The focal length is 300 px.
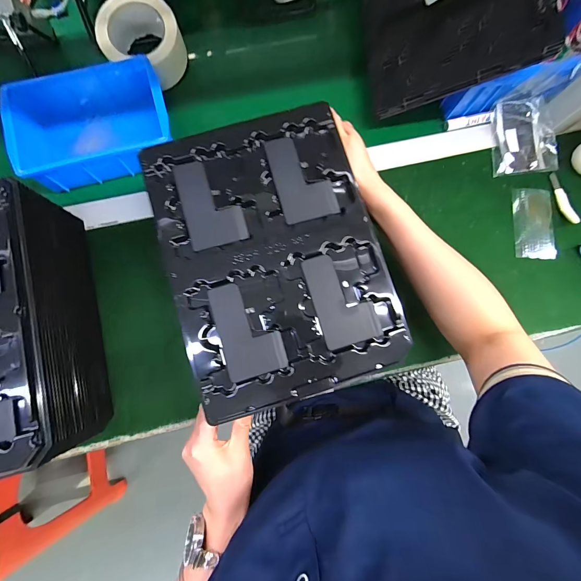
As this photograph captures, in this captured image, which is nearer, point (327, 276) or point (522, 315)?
point (327, 276)

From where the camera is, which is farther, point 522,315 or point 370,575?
point 522,315

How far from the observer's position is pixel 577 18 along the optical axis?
0.412 metres

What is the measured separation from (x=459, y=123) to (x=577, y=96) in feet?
0.466

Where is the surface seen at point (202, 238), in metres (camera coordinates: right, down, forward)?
(-0.092, -0.054, 0.312)

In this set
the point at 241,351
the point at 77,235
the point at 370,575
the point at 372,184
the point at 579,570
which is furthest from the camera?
the point at 77,235

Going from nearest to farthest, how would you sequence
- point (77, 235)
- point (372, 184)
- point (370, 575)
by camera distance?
point (370, 575) < point (372, 184) < point (77, 235)

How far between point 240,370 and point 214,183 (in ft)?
0.649

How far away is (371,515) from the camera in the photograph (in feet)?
0.692

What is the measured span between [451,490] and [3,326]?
407mm

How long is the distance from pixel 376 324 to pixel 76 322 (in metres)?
0.359

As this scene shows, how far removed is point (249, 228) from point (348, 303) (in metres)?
0.130

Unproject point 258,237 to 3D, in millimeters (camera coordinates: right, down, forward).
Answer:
(-33, -55, 311)

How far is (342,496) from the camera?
0.234 metres

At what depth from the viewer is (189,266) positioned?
0.305 meters

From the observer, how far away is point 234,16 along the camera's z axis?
528 millimetres

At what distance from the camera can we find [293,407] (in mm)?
478

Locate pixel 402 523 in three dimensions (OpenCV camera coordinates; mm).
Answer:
(73, 152, 196)

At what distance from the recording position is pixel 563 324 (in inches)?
17.11

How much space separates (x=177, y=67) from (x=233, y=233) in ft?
1.114

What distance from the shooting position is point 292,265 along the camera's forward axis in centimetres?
31.4

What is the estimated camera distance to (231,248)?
0.311 meters

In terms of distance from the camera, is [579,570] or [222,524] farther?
[222,524]
